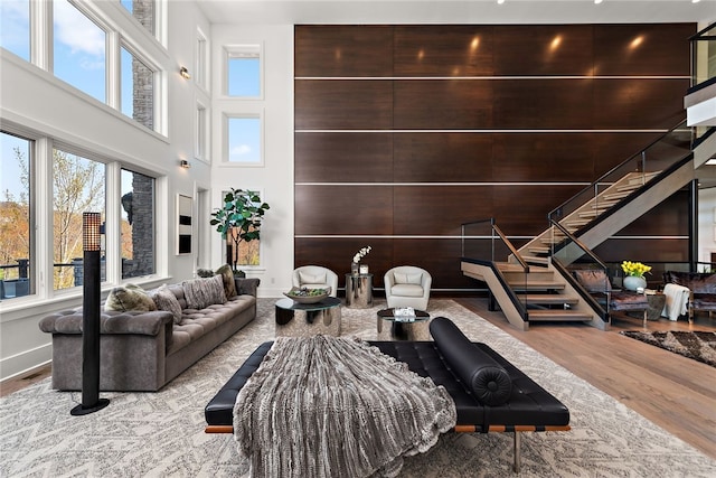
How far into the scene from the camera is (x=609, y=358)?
361cm

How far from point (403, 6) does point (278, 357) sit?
23.4 ft

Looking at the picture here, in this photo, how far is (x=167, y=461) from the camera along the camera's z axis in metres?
1.91

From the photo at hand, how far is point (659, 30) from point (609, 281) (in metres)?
6.12

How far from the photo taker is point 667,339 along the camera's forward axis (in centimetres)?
418

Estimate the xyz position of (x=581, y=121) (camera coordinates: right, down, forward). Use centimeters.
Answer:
(481, -253, 711)

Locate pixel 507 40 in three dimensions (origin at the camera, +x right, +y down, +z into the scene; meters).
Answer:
(3.21, -4.25, 7.08)

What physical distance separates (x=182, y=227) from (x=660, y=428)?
6.63 m

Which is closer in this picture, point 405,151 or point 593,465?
point 593,465

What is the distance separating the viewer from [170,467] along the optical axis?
186cm

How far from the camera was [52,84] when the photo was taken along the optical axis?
3.38 metres

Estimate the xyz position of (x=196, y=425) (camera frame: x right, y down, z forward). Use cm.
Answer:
(-111, 128, 226)

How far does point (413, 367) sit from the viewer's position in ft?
7.39

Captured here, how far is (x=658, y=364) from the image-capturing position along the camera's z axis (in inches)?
135

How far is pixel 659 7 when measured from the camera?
6680mm

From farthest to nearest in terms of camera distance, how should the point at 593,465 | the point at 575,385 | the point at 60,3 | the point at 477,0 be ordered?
the point at 477,0
the point at 60,3
the point at 575,385
the point at 593,465

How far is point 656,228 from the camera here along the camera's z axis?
279 inches

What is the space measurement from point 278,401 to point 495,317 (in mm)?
4747

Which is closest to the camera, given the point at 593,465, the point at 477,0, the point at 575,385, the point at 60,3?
the point at 593,465

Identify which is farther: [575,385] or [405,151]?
[405,151]

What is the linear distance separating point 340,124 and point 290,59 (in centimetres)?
180

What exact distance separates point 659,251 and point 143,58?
10405 millimetres

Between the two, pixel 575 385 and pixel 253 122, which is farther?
pixel 253 122
